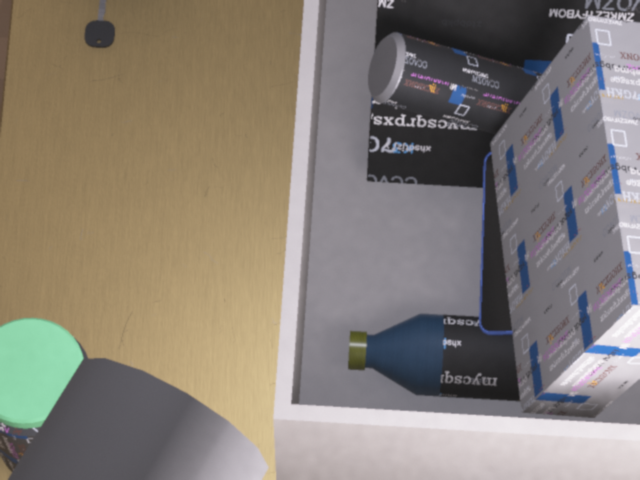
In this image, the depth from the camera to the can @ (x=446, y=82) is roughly 4 feet.
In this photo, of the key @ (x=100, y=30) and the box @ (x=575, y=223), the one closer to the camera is the box.
